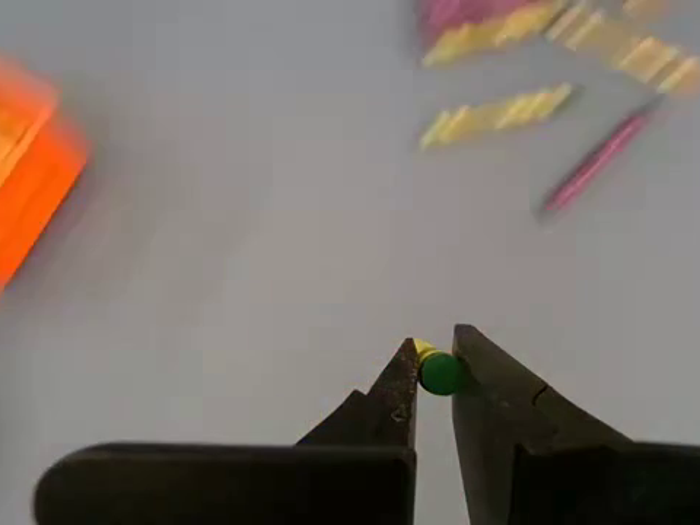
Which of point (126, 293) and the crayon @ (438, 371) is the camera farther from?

point (126, 293)

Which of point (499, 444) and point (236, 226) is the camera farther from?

point (236, 226)

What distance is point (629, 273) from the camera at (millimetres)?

approximately 256 millimetres

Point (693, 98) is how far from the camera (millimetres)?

approximately 274 millimetres

